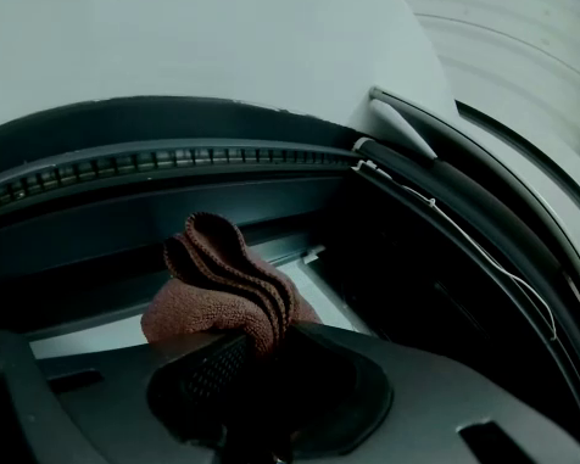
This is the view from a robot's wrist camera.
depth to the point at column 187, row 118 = 132 mm
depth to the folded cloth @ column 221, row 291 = 93 mm
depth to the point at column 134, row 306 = 179 mm
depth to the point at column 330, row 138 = 250 mm
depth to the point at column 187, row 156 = 126 mm
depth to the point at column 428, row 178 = 214 mm
